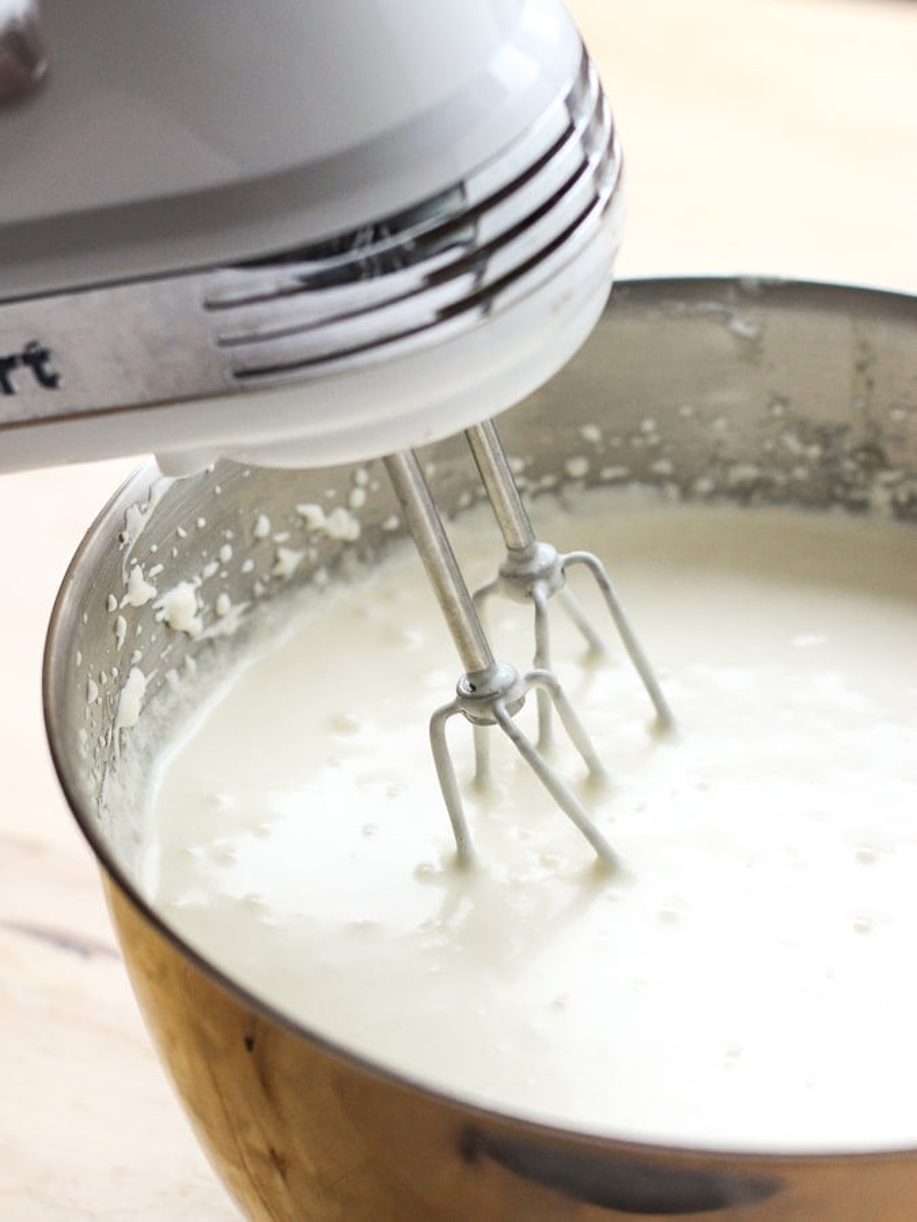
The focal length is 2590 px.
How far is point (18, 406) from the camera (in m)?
0.518
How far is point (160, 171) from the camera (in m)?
0.499
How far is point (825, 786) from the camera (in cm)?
73.2
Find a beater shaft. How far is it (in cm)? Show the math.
Pixel: (482, 671)
Opposite edges: (393, 455), (613, 866)
Size in pixels = sqrt((613 - 393)^2 + (866 - 455)^2) = 466 px
Real size ≈ 11.5 cm
Depth = focal length * real size / size in pixels = 2590 * 11.5 / 466 = 63.9 cm
